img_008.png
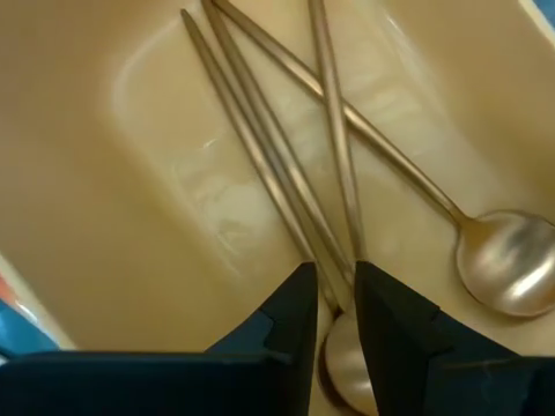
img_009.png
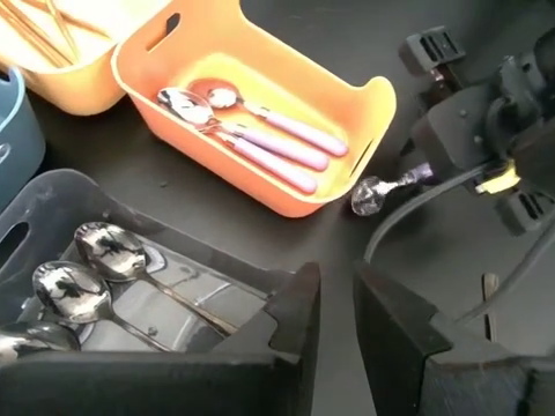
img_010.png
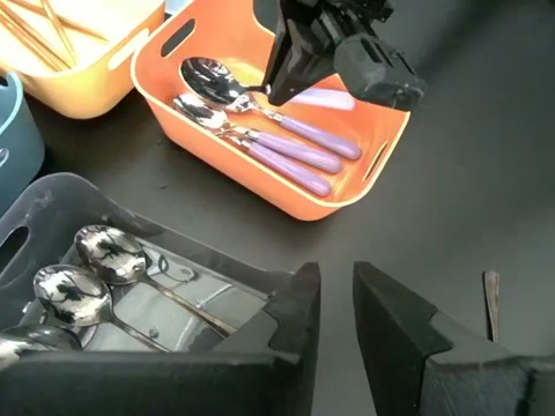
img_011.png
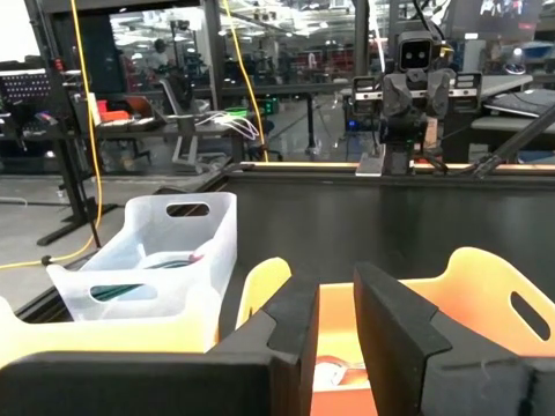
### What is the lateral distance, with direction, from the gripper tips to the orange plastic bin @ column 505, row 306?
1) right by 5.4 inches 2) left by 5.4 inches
1

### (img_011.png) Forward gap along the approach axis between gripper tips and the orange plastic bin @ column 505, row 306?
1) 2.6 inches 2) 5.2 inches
2

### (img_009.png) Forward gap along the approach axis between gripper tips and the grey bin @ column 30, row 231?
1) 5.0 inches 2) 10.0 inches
1

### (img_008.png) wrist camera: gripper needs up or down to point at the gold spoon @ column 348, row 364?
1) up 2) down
2

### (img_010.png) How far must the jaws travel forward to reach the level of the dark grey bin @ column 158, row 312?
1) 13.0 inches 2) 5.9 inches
2

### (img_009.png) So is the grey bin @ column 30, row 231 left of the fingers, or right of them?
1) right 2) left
2

